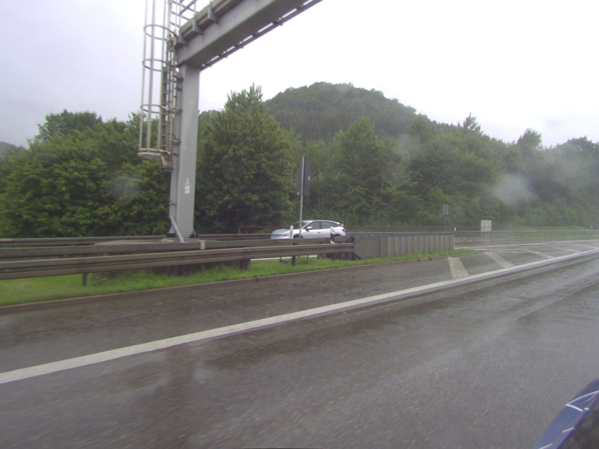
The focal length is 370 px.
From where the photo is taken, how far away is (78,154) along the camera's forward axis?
22.3 m

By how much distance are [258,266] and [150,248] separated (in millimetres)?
3714

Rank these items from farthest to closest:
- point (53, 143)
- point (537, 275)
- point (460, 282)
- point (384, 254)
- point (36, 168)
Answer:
point (53, 143)
point (36, 168)
point (384, 254)
point (537, 275)
point (460, 282)

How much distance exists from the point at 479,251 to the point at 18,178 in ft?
85.3

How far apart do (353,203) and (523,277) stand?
3998 cm

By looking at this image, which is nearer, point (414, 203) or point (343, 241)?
point (343, 241)

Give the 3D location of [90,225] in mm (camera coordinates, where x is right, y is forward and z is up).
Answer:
(-13129, 22583, -27)

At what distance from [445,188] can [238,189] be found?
34662 millimetres

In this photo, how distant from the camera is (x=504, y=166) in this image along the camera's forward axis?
5235cm

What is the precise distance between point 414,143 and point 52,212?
43.1 metres

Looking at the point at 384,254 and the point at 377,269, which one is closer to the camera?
the point at 377,269

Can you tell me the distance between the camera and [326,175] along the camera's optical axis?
1993 inches

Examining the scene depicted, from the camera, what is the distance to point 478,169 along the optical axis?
160 feet

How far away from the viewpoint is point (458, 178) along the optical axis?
48.0m

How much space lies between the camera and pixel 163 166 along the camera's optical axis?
32.5 ft

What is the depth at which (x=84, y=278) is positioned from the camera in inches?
348

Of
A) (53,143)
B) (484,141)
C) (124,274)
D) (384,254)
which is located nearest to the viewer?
(124,274)

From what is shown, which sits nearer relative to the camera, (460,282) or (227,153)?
(460,282)

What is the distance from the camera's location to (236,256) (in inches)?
383

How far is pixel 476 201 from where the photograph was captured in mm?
45002

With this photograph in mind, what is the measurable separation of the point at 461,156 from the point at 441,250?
3718 cm

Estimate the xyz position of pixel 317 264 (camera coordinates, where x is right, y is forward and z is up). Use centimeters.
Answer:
(53, 1151, -120)

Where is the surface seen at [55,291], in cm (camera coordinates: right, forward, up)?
(-449, 661, -119)
